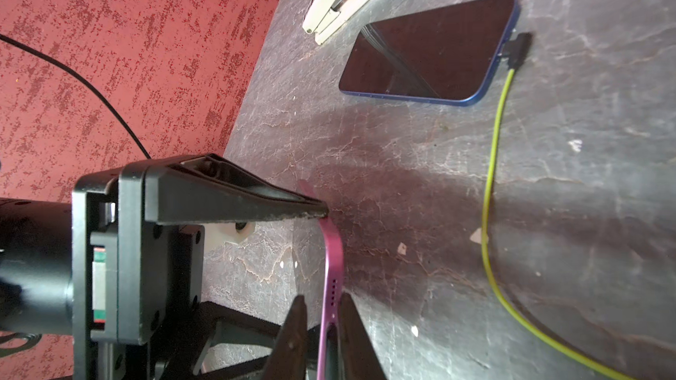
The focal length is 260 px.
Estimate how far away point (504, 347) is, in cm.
12.2
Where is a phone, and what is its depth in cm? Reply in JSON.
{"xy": [425, 56], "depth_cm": 20.2}
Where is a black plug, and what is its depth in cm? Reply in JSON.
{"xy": [516, 48], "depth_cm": 15.4}
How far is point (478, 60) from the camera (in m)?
0.168
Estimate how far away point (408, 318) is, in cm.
15.9
